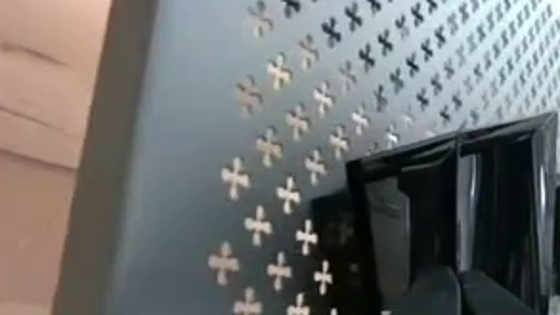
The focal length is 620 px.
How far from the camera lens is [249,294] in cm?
12.1

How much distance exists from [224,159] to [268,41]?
0.089ft

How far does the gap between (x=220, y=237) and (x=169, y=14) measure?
0.040 metres

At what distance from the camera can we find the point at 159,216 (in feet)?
0.347

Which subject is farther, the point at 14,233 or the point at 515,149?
the point at 14,233

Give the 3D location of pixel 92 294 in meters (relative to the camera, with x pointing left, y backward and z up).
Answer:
(0.027, -0.099, -0.021)

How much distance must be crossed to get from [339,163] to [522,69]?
0.148 meters

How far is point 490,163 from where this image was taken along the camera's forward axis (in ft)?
0.439

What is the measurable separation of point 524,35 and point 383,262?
16.8cm

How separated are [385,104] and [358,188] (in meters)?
0.037

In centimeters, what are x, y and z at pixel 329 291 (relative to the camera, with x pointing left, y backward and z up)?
(-1.2, -14.1, -3.1)

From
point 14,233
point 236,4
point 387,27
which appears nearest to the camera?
point 236,4

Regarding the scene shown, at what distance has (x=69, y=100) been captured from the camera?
0.895 ft

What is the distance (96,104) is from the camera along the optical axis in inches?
4.26

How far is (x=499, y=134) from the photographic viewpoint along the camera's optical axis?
136 mm

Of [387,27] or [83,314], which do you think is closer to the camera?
[83,314]

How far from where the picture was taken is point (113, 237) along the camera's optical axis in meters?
0.100

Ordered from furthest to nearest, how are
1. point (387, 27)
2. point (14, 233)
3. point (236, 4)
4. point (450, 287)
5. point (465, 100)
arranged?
point (14, 233)
point (465, 100)
point (387, 27)
point (236, 4)
point (450, 287)

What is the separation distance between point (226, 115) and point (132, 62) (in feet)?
0.063

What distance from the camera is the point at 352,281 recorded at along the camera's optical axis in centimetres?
14.7

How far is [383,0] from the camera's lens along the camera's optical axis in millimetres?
165

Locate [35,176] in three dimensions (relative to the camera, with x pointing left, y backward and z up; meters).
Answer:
(0.091, -0.260, -0.008)

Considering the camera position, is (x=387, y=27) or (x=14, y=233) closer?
(x=387, y=27)
